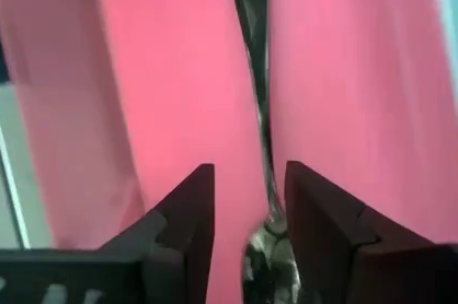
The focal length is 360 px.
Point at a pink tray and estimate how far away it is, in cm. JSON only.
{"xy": [361, 84], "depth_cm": 16.6}
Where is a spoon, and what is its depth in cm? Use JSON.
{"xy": [263, 119], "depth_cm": 18.5}
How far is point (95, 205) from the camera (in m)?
0.20
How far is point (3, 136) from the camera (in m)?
1.50
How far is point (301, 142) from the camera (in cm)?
18.3
